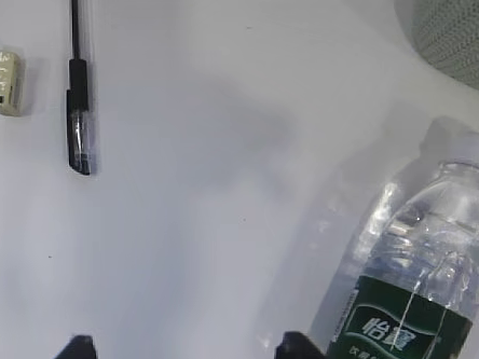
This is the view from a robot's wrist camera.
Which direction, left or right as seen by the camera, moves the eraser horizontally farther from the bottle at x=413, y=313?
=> Left
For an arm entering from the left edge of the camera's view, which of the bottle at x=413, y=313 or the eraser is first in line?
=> The eraser
